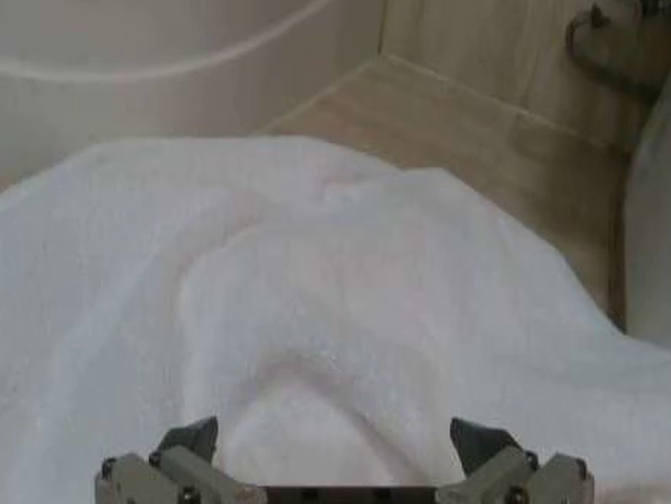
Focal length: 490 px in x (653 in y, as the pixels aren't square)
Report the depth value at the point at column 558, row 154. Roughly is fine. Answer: about 738 mm
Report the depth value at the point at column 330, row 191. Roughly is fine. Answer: about 417 mm
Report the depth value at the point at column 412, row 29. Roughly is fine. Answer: about 830 mm
